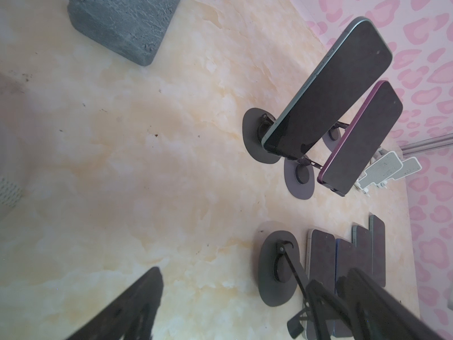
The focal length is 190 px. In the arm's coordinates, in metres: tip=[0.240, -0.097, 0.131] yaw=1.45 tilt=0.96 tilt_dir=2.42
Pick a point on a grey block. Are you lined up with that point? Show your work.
Grey block: at (127, 25)
Spot straight below the gripper: (171, 254)
Offset right in the picture ≈ -0.069 m
Offset up in the picture ≈ 0.187 m
Picture right, in the arm's axes = (cos(yaw), sin(yaw)) = (cos(1.45), sin(1.45)) = (0.121, 0.993)
Picture up, in the arm's axes = (-sin(yaw), cos(yaw)) = (-0.993, 0.121)
Move = offset right × picture right + offset up × picture up = -0.069 × (0.121, 0.993) + 0.187 × (-0.993, 0.121) = (-0.194, -0.046) m
Target = tip + move = (0.240, -0.097) + (-0.194, -0.046) = (0.046, -0.143) m
Length of the move = √((-0.194)² + (-0.046)²) = 0.199 m
Lined up (within 0.02 m)? 0.199 ≥ 0.02, so no
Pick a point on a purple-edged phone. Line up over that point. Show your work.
Purple-edged phone: at (367, 131)
Spot straight below the gripper: (171, 254)
Offset right in the picture ≈ 0.206 m
Offset up in the picture ≈ 0.141 m
Picture right, in the arm's axes = (cos(yaw), sin(yaw)) = (cos(1.45), sin(1.45)) = (0.121, 0.993)
Picture up, in the arm's axes = (-sin(yaw), cos(yaw)) = (-0.993, 0.121)
Move = offset right × picture right + offset up × picture up = 0.206 × (0.121, 0.993) + 0.141 × (-0.993, 0.121) = (-0.115, 0.222) m
Target = tip + move = (0.240, -0.097) + (-0.115, 0.222) = (0.125, 0.125) m
Length of the move = √((-0.115)² + 0.222²) = 0.250 m
Lined up already (within 0.02 m)? 0.250 ≥ 0.02, so no
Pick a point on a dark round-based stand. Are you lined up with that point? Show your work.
Dark round-based stand: at (276, 279)
Spot straight below the gripper: (171, 254)
Offset right in the picture ≈ 0.126 m
Offset up in the picture ≈ -0.036 m
Picture right, in the arm's axes = (cos(yaw), sin(yaw)) = (cos(1.45), sin(1.45)) = (0.121, 0.993)
Picture up, in the arm's axes = (-sin(yaw), cos(yaw)) = (-0.993, 0.121)
Move = offset right × picture right + offset up × picture up = 0.126 × (0.121, 0.993) + (-0.036) × (-0.993, 0.121) = (0.051, 0.121) m
Target = tip + move = (0.240, -0.097) + (0.051, 0.121) = (0.291, 0.024) m
Length of the move = √(0.051² + 0.121²) = 0.131 m
Lined up (within 0.02 m)? 0.131 ≥ 0.02, so no
